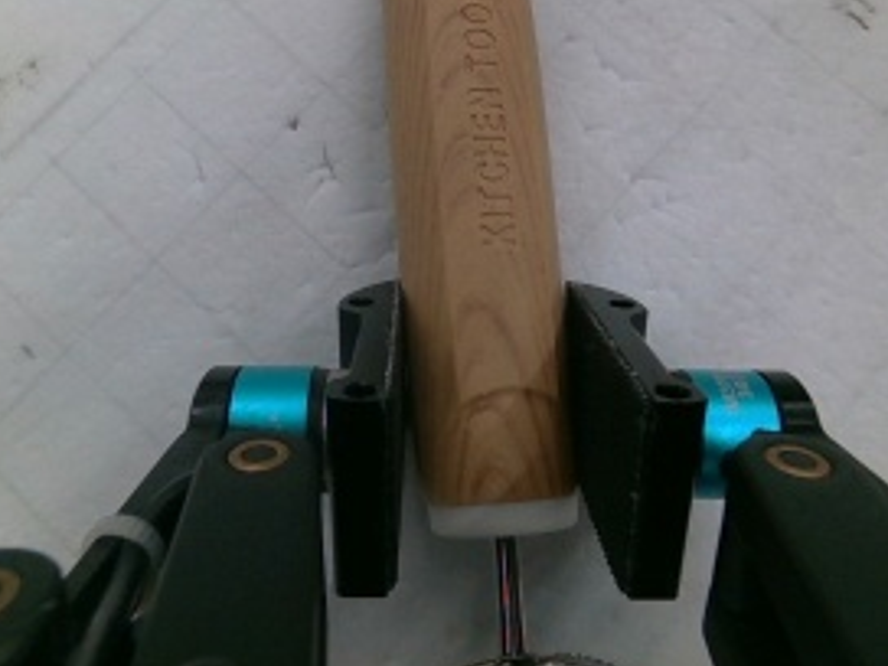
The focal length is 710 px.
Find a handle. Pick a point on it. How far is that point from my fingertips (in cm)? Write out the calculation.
Where the fingertips would meet: pixel (482, 353), depth ~ 11.2 cm
Handle: pixel (468, 132), depth ~ 8.3 cm
Ahead = object depth - fingertip depth = 8.3 - 11.2 = -2.9 cm
Right of the fingertips ~ -0.4 cm
Down from the fingertips ~ -2.8 cm
Total distance = sqrt(ahead**2 + right**2 + down**2) = sqrt((-2.9)**2 + (-0.4)**2 + (-2.8)**2) = 4.1 cm
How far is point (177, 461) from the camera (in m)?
0.072
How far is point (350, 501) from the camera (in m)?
0.069
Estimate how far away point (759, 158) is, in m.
0.112
